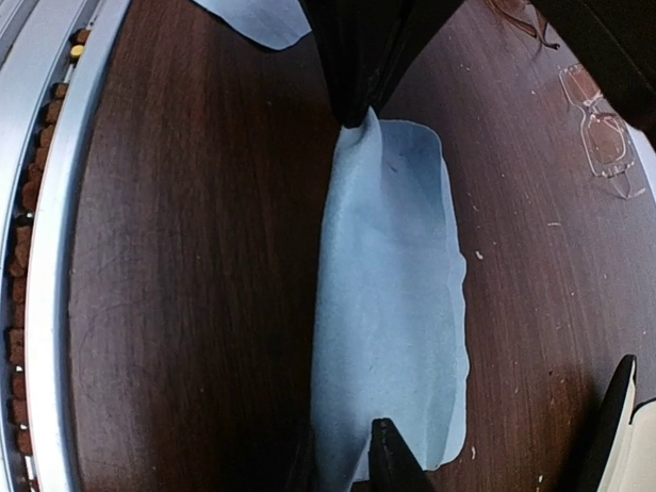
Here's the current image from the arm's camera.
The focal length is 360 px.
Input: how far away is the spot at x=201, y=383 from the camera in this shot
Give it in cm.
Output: Its depth is about 8.9 centimetres.
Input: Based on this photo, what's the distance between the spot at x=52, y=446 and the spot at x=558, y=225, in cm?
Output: About 26.6 centimetres apart.
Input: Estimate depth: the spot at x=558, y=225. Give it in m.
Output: It's about 0.200 metres away.
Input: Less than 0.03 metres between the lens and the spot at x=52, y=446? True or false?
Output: false
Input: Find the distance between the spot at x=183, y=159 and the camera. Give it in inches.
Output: Somewhere near 4.1 inches.
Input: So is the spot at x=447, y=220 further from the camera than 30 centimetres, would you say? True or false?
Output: false
